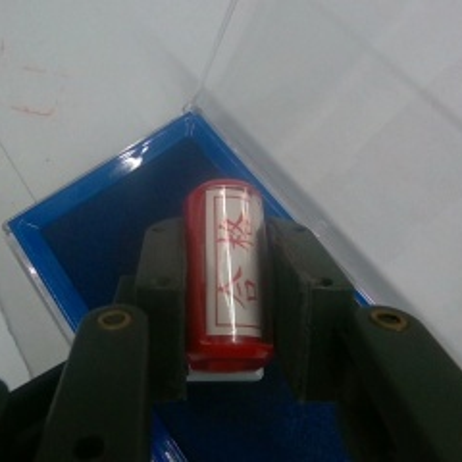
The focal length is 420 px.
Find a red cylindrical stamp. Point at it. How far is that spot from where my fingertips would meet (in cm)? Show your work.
Where the fingertips would meet: at (221, 254), depth ≈ 11.2 cm
Red cylindrical stamp: at (230, 347), depth ≈ 8.2 cm
Ahead = object depth - fingertip depth = 8.2 - 11.2 = -3.0 cm
Right of the fingertips ≈ -0.1 cm
Down from the fingertips ≈ 1.7 cm
Distance = sqrt(ahead^2 + right^2 + down^2) = sqrt((-3.0)^2 + (-0.1)^2 + 1.7^2) = 3.4 cm
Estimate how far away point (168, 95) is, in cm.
18.8
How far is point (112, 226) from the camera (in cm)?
14.8
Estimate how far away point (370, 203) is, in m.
0.17
